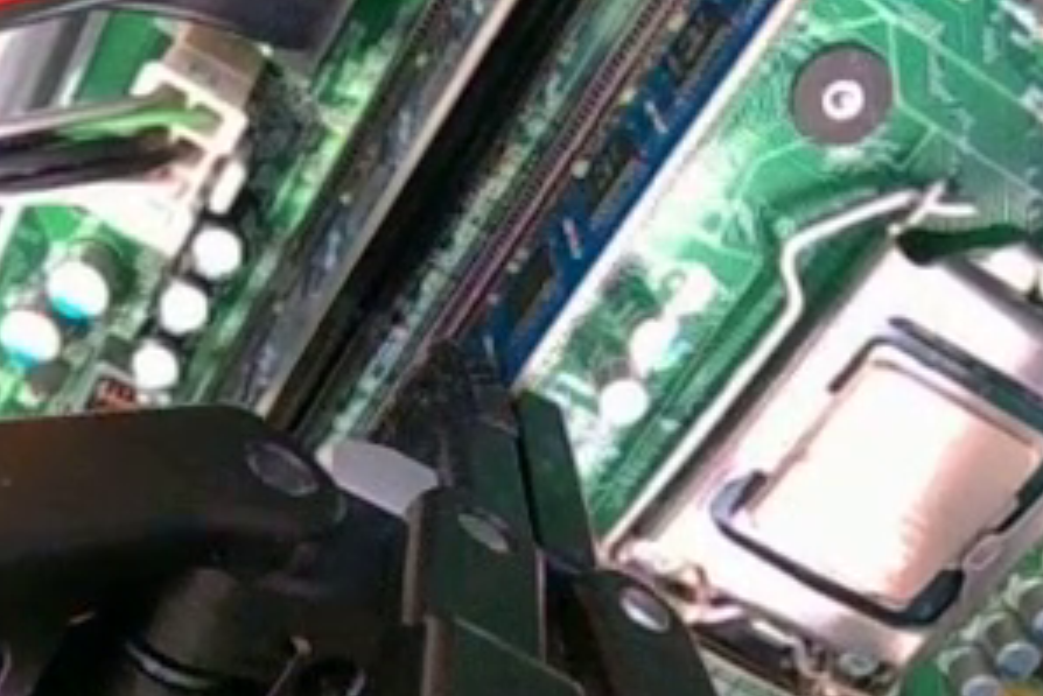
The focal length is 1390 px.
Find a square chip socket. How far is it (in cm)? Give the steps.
Location: (876, 487)
Endpoints: (746, 617), (1034, 311)
Apparent size = √((1034 - 746)² + (617 - 311)²) = 420 px
Physical size ≈ 5.6 cm
Distance = focal length · physical size / apparent size = 1390 · 5.6 / 420 = 18.5 cm
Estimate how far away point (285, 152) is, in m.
0.170
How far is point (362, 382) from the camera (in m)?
0.186
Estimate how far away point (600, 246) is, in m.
0.173
